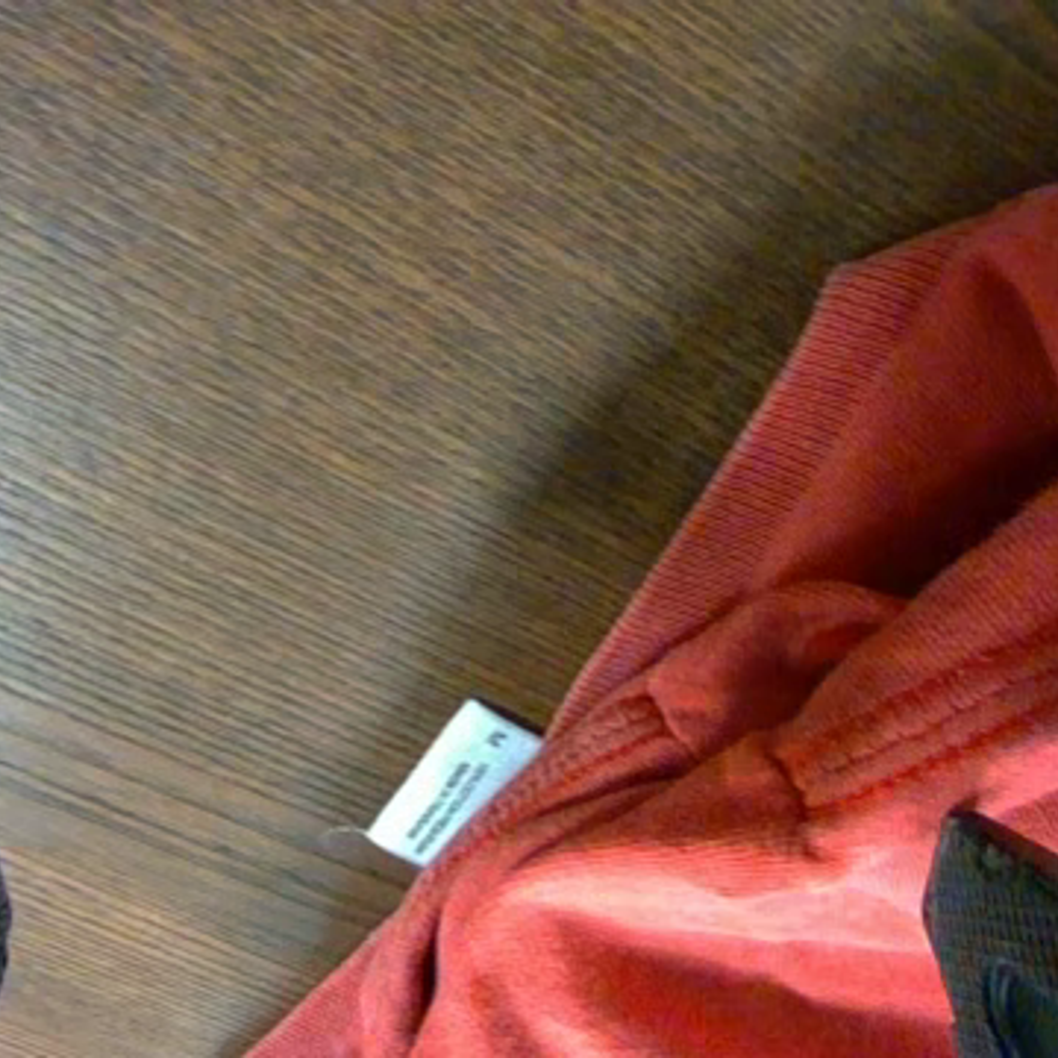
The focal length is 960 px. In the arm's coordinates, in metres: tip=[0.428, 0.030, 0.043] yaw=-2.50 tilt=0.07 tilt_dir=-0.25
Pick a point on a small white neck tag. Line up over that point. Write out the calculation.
Small white neck tag: pixel (480, 750)
Where the gripper would land: (483, 619)
Offset right in the picture ≈ 0.000 m
Offset up in the picture ≈ -0.024 m
Picture right, in the arm's axes = (cos(yaw), sin(yaw)) = (cos(-2.50), sin(-2.50)) = (-0.801, -0.598)
Picture up, in the arm's axes = (-sin(yaw), cos(yaw)) = (0.598, -0.801)
Move = offset right * picture right + offset up * picture up = 0.000 * (-0.801, -0.598) + (-0.024) * (0.598, -0.801) = (-0.014, 0.019) m
New position = tip + move = (0.428, 0.030) + (-0.014, 0.019) = (0.414, 0.049) m
Length of the move = sqrt((-0.014)^2 + 0.019^2) = 0.024 m
Lined up before the move (within 0.02 m)? 0.024 >= 0.02, so no
